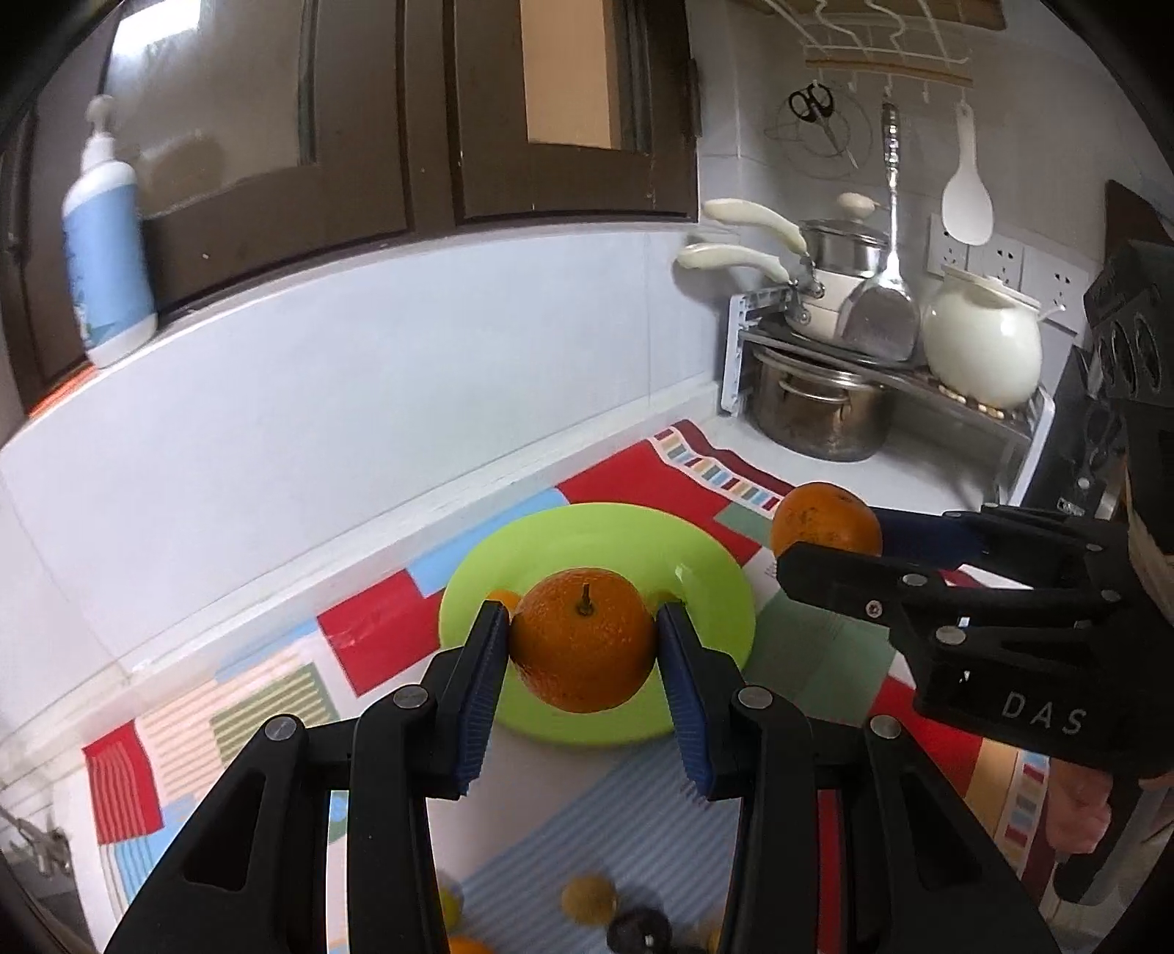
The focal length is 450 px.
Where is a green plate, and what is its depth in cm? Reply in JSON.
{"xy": [650, 548], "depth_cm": 35.0}
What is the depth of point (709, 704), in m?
0.075
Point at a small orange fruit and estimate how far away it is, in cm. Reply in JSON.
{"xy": [580, 634], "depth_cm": 9.7}
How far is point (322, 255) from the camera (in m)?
0.259
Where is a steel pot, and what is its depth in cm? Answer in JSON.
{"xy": [821, 412], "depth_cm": 43.6}
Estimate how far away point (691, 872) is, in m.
0.162
